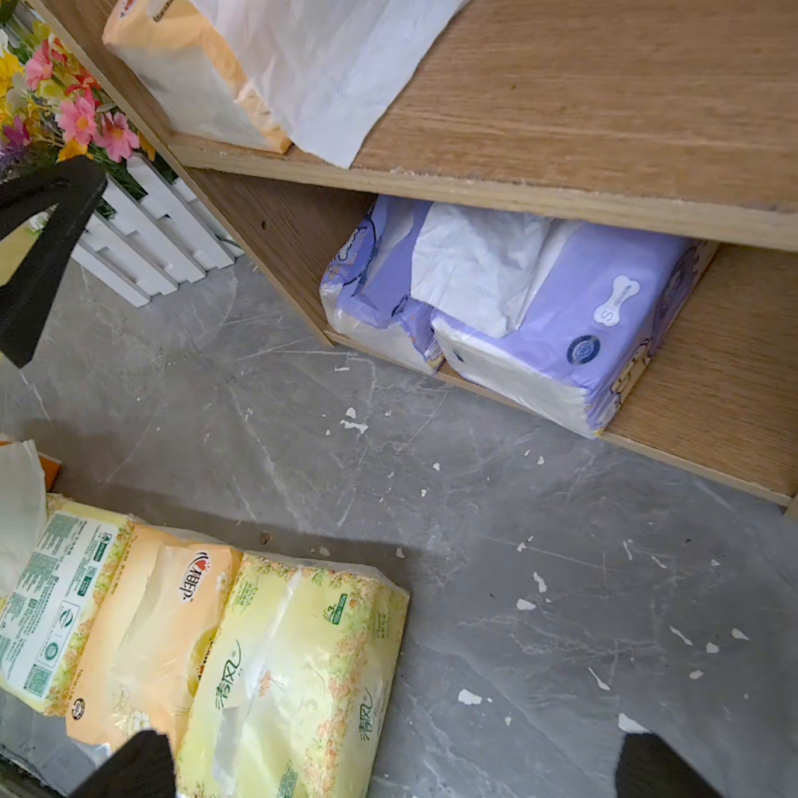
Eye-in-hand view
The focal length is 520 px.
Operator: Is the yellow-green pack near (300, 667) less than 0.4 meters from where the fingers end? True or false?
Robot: True.
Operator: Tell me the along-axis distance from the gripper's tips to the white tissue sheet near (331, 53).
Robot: Looks like 7.2 inches.
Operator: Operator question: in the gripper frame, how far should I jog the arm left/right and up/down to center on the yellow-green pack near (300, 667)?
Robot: Move the gripper 1.8 inches left and 4.5 inches down.
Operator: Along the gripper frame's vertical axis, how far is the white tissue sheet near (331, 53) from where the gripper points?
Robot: It's 5.1 inches up in the gripper's frame.
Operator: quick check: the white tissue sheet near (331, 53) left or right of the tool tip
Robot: I'd say left.
